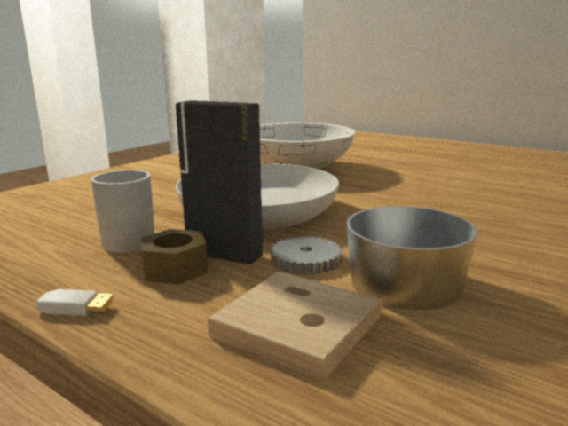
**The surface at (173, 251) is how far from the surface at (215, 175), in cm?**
6 cm

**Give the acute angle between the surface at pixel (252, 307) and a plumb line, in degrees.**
90°

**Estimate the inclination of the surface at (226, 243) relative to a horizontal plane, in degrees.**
90°

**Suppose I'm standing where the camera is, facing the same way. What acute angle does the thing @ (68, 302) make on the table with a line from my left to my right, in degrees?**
6°

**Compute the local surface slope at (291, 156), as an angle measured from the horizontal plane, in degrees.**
56°

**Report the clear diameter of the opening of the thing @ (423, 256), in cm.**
7 cm

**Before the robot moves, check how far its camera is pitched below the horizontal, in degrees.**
18°

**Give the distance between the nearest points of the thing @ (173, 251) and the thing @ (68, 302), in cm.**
3 cm

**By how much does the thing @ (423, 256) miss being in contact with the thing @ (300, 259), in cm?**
1 cm

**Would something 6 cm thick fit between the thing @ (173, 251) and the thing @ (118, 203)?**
nope

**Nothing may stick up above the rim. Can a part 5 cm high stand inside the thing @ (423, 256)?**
nope

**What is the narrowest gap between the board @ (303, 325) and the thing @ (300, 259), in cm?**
2 cm

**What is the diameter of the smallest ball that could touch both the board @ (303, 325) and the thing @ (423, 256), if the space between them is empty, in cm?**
1 cm

